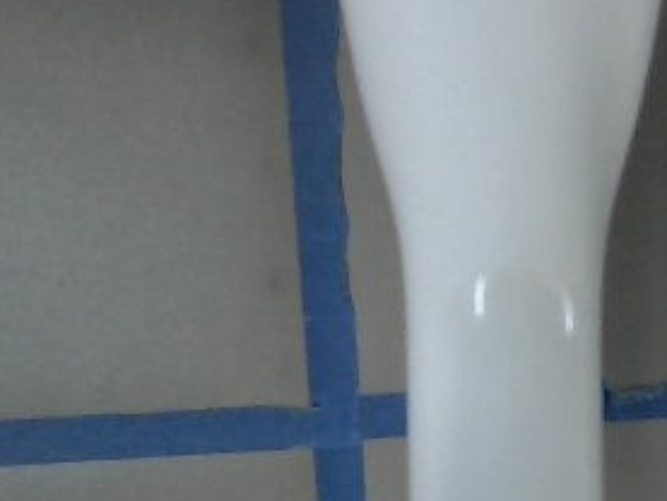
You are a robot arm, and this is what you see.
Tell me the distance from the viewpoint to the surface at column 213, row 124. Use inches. ~7.9 in.
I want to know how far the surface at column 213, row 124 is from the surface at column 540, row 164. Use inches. ~3.5 in.
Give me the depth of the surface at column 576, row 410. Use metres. ~0.125 m.
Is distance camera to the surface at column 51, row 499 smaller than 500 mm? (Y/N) Y.
